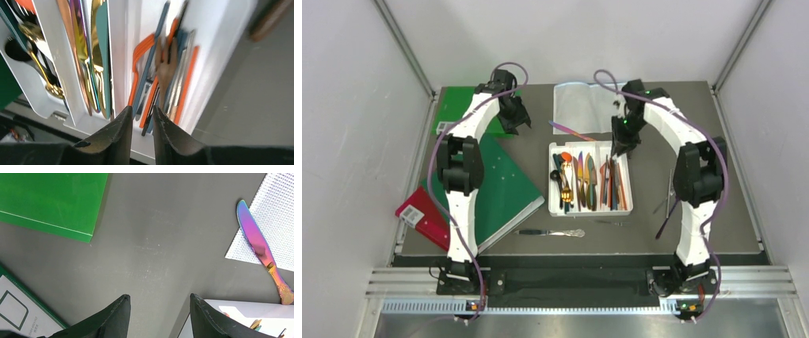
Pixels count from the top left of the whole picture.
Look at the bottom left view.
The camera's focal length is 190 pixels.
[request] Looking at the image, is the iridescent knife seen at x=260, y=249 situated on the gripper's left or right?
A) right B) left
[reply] A)
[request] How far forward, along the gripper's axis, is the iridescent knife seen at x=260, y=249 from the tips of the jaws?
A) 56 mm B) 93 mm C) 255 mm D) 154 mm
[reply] B)
